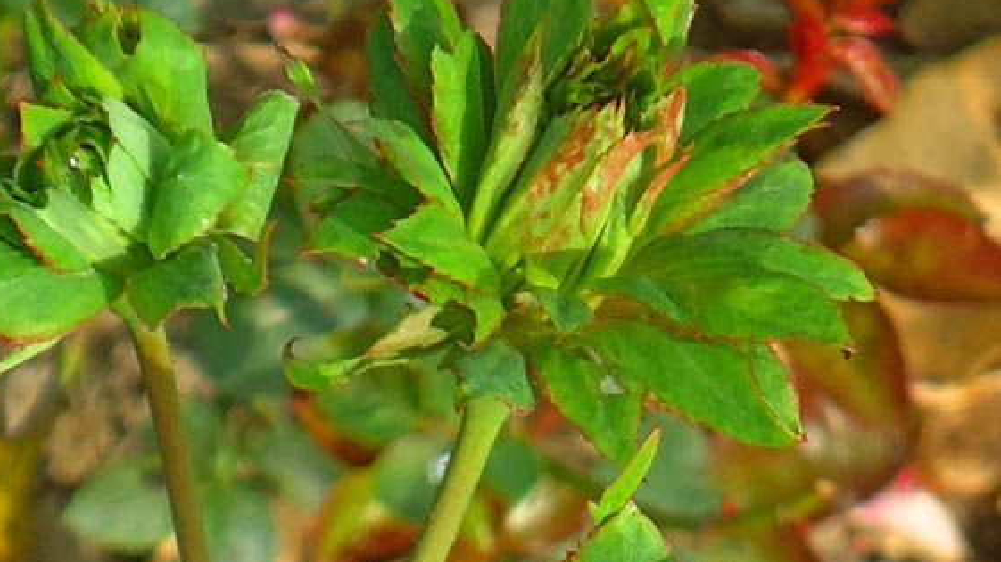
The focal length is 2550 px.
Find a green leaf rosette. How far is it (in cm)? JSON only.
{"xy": [582, 207], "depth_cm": 26.9}
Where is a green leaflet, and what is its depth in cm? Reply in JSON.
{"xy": [743, 284], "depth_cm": 26.9}
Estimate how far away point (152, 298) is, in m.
0.28
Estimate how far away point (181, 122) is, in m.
0.28
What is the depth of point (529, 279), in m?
0.27
